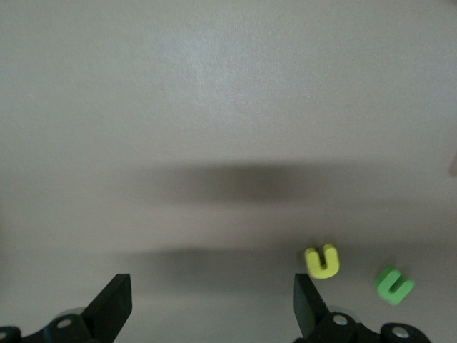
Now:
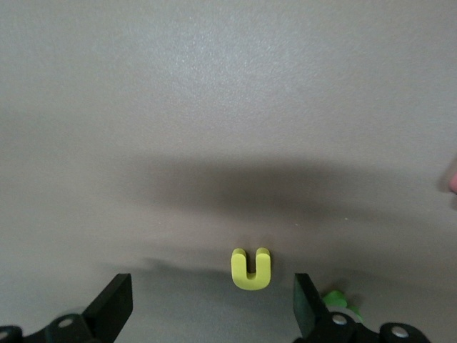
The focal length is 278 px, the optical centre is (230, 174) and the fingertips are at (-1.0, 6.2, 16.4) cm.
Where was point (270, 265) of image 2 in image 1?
[337, 256]
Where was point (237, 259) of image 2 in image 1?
[312, 256]
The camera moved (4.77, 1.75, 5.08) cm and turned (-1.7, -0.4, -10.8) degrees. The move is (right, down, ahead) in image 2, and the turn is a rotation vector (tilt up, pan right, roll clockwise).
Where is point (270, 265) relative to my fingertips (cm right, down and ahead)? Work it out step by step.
In image 1: (337, 256)
Lens distortion: small
Without the rotation = (337, 256) rotated by (1.7, 0.4, 10.8) degrees = (322, 266)
Disparity in x = 322 − 270 = 52 px
Pixels from centre = 322 − 230 = 92 px
Depth = (focal length × move right − pixels from centre × move ahead) ÷ disparity = (278 × 4.77 − 92 × 5.08) ÷ 52 = (1326.06 − 467.36) ÷ 52 = 858.7 ÷ 52 = 16.5 cm
Right of the camera = (x − centre x) × depth ÷ focal length = (270 − 230) × 16.5 ÷ 278 = 2.4 cm
Down from the camera = (y − centre y) × depth ÷ focal length = (265 − 174) × 16.5 ÷ 278 = 5.4 cm
From the fingertips = (right, down, depth) − fingertips = (2.4, 5.4, 16.5) − (-1.0, 6.2, 16.4) = (3.4, -0.8, 0.1) cm
Between the fingers? maybe
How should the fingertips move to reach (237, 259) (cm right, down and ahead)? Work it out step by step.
In image 1: (312, 256)
Lens distortion: small
Without the rotation = (312, 256) rotated by (1.7, 0.4, 10.8) degrees = (297, 261)
Disparity in x = 297 − 237 = 60 px
Pixels from centre = 297 − 230 = 67 px
Depth = (focal length × move right − pixels from centre × move ahead) ÷ disparity = (278 × 4.77 − 67 × 5.08) ÷ 60 = (1326.06 − 340.36) ÷ 60 = 985.7 ÷ 60 = 16.4 cm
Right of the camera = (x − centre x) × depth ÷ focal length = (237 − 230) × 16.4 ÷ 278 = 0.4 cm
Down from the camera = (y − centre y) × depth ÷ focal length = (259 − 174) × 16.4 ÷ 278 = 5.0 cm
From the fingertips = (right, down, depth) − fingertips = (0.4, 5.0, 16.4) − (-1.0, 6.2, 16.4) = (1.4, -1.2, 0.0) cm
Between the fingers? maybe
